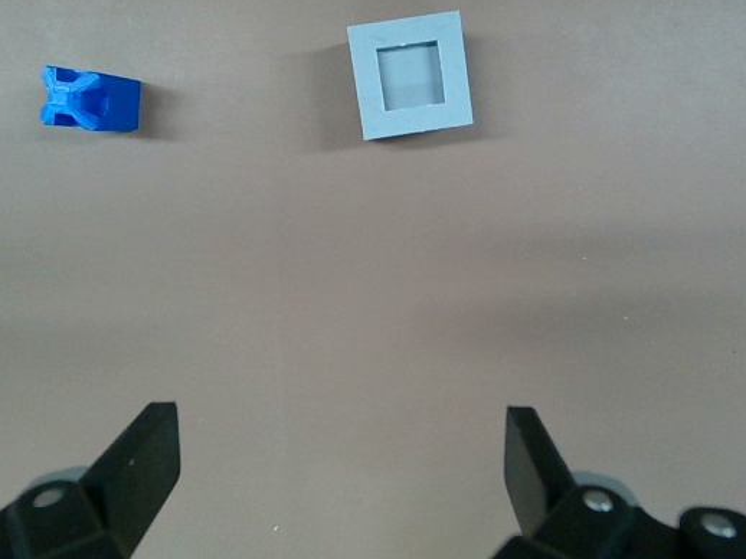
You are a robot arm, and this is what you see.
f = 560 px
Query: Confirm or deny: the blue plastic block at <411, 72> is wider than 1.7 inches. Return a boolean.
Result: true
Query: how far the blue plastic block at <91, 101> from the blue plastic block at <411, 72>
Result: approximately 10.1 inches
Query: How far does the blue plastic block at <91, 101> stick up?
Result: approximately 3.7 inches
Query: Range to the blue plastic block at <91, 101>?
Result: approximately 17.2 inches
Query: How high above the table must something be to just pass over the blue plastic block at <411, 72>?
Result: approximately 3.1 inches
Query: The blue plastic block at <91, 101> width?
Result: approximately 1.7 inches
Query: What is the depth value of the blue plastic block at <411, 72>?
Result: approximately 17.8 inches
